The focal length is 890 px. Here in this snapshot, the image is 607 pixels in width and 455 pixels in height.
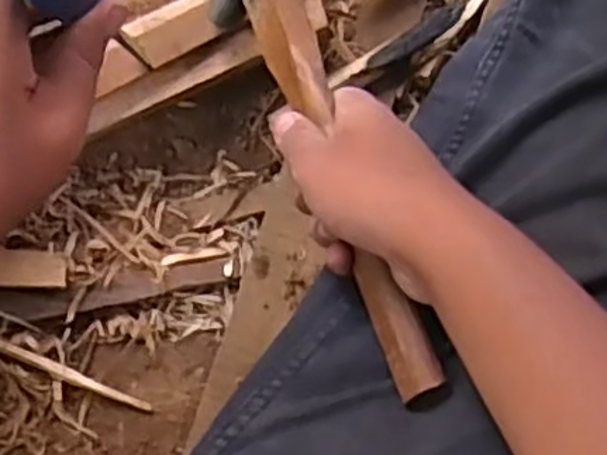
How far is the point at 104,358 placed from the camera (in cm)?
59.5

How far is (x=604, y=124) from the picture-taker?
0.443 m

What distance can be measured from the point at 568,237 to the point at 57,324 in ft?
1.076

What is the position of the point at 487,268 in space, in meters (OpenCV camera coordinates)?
(0.073, 0.016, 0.355)

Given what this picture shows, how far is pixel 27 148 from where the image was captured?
35.1cm

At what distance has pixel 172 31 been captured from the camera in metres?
0.557

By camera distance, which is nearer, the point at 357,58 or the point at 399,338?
the point at 399,338

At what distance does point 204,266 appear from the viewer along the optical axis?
23.91 inches

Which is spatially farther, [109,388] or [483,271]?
[109,388]

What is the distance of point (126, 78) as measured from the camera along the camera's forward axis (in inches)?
21.89

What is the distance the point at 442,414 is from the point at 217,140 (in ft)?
0.921

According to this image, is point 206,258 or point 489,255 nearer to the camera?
point 489,255

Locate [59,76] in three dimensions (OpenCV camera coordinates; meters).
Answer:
(-0.099, -0.061, 0.362)

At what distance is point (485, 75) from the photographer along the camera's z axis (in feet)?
1.671

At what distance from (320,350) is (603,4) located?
0.856 feet

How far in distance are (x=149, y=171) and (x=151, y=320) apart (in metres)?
0.101

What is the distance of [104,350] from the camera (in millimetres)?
596

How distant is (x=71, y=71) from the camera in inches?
14.33

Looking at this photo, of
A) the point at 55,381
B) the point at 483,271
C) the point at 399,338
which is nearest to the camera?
the point at 483,271

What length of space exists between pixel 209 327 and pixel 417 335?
0.230 meters

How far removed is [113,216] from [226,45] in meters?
0.136

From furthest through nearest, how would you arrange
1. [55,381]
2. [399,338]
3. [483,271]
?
[55,381], [399,338], [483,271]

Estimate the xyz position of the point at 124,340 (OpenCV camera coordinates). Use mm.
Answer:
(-120, 75, 598)
